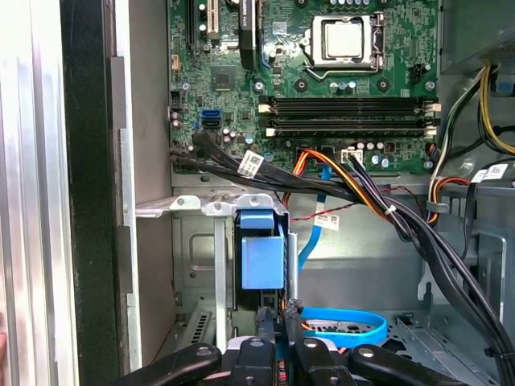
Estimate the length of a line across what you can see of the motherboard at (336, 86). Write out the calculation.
True span ≈ 24.1 cm
Edges: (170, 86), (435, 86)
Span in pixels = 435 - 170 = 265 px
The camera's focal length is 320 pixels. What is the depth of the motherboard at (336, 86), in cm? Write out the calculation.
Depth = focal length * true span / span in pixels = 320 * 24.1 / 265 = 29.1 cm
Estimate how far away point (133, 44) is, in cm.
21.3
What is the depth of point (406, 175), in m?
0.304
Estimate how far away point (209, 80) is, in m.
0.288
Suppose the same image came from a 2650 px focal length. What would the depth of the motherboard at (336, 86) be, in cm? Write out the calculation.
Depth = focal length * true span / span in pixels = 2650 * 24.1 / 265 = 241.0 cm
